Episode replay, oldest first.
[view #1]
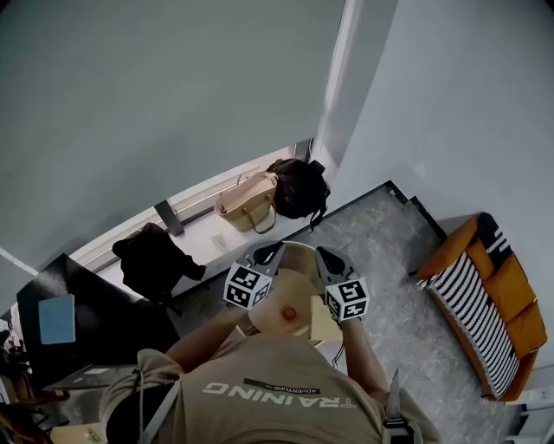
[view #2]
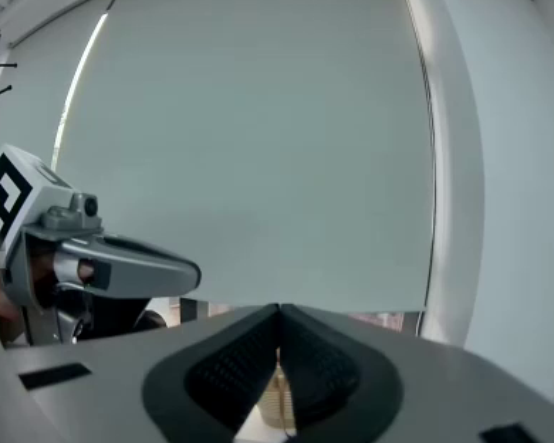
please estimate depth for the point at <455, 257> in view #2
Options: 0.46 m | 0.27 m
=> 0.46 m
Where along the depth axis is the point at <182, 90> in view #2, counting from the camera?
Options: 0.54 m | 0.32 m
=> 0.54 m
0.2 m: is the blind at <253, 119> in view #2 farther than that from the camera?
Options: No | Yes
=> Yes
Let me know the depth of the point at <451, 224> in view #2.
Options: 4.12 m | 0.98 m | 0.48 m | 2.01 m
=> 0.48 m
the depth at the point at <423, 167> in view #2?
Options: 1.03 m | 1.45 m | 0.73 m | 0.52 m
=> 0.52 m
